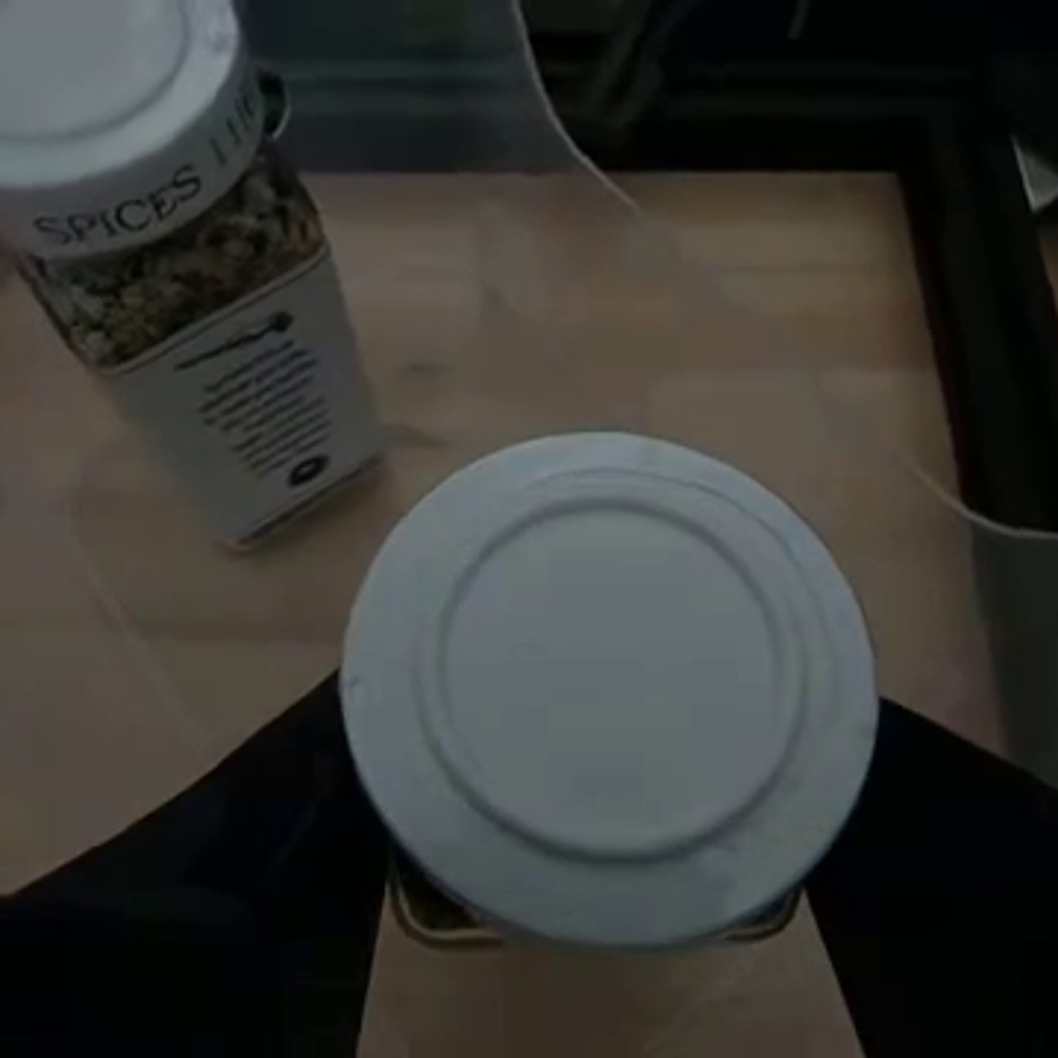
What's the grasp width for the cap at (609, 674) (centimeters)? That'd be about 4.5cm.
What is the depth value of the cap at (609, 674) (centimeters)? Maybe 8.0cm.
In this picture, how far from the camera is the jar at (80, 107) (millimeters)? The depth is 122mm.
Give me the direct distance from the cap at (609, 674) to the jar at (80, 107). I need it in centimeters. 10.1cm
